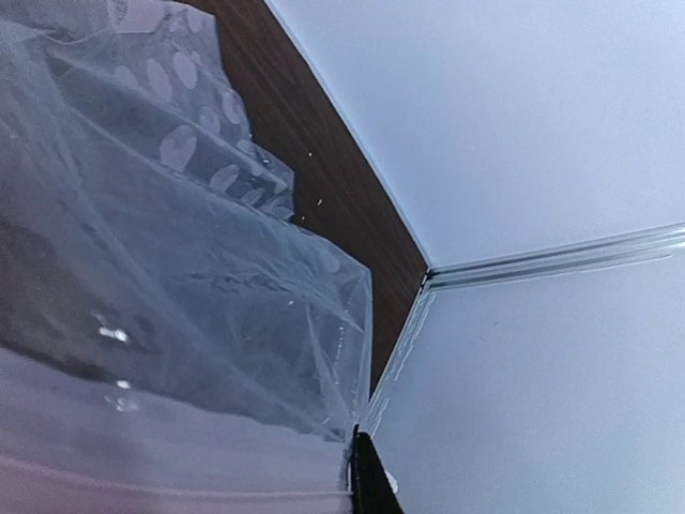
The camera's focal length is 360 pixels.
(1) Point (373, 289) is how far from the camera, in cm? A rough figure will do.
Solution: Approximately 47 cm.
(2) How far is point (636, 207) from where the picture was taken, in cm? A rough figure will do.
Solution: Estimated at 40 cm.
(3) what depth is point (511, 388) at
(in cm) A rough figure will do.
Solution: Somewhere near 40 cm.
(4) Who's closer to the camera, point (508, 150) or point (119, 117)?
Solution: Point (119, 117) is closest.
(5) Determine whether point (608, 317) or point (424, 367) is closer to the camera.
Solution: Looks like point (608, 317).
